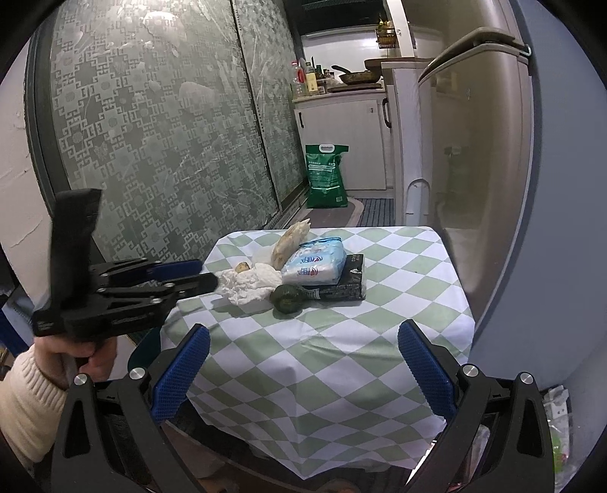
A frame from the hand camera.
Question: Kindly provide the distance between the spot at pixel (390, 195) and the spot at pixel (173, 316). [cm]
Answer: Looks like 148.4 cm.

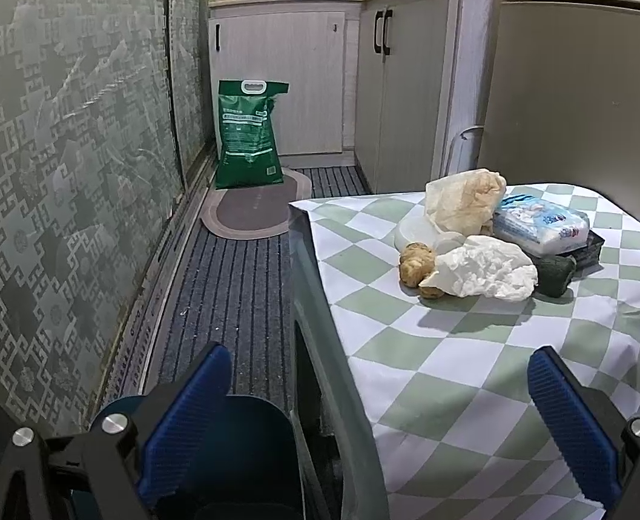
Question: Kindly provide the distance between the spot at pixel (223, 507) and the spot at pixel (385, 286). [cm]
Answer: Looks like 48.3 cm.

